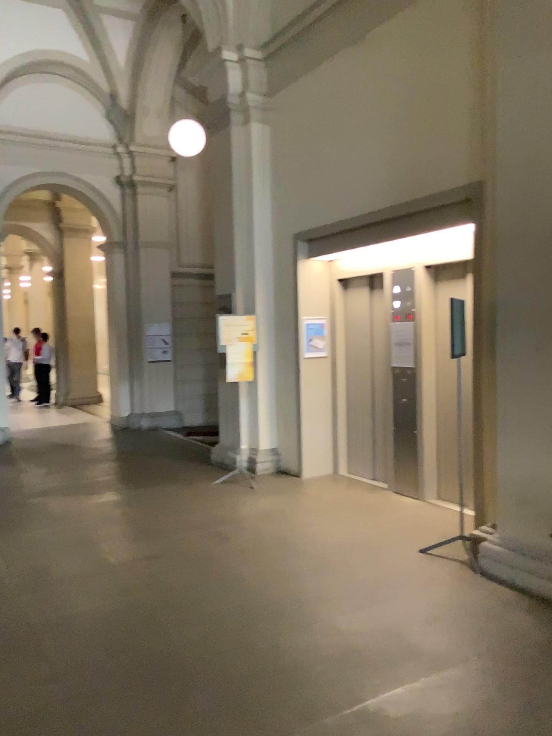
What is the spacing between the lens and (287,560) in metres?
4.22

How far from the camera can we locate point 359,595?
3658 mm

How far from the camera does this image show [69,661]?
9.81 feet

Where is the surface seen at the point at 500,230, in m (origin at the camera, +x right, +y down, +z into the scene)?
(1.43, -0.83, 3.87)

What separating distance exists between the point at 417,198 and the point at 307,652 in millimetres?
3468

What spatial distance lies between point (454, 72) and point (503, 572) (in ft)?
11.9

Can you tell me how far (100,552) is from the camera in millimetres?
4438

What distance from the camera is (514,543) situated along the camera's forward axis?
3793 millimetres

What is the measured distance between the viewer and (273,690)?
8.94 ft

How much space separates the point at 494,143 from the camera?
3.90 metres

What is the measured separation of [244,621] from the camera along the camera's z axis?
3.37 meters

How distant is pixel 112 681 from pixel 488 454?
2.68 metres

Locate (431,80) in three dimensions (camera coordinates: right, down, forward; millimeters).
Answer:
(1253, -2238, 4879)

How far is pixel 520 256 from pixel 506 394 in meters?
0.86

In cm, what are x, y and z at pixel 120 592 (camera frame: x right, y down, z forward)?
(-95, 144, 376)

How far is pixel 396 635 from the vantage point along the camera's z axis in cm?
317

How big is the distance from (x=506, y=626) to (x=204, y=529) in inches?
95.7
